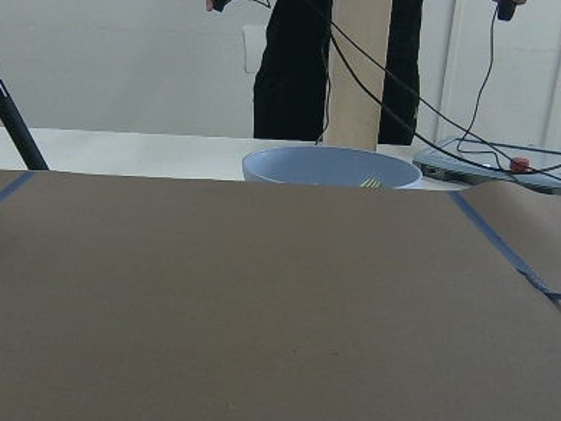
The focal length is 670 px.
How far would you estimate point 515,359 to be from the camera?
13.71 inches

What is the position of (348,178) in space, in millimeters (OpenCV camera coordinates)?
(82, -39, 817)

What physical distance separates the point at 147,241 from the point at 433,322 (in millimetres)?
209

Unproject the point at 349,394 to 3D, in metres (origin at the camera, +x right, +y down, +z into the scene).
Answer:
(0.032, 0.086, 0.309)

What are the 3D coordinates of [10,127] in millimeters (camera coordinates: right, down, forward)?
(-331, -102, 825)

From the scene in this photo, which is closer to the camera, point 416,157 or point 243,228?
point 243,228

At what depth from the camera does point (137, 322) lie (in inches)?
14.31

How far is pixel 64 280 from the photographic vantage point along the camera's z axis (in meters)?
0.41

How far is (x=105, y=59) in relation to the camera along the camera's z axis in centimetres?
242.6

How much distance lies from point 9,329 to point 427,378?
0.709ft

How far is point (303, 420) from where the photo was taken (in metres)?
0.29

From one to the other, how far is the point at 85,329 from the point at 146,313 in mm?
36

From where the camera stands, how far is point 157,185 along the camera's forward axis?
609 millimetres

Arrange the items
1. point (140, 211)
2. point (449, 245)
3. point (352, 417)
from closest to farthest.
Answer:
1. point (352, 417)
2. point (449, 245)
3. point (140, 211)

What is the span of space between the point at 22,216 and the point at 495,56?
2.28 m

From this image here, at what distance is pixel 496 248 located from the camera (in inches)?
19.82

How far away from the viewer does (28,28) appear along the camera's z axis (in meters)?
2.38

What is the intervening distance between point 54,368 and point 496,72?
2.44 metres

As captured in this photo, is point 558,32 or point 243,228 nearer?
point 243,228

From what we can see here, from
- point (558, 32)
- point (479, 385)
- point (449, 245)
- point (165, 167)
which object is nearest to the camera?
point (479, 385)

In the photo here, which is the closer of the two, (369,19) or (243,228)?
(243,228)

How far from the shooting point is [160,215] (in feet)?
1.75

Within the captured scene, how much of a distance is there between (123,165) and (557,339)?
820 millimetres
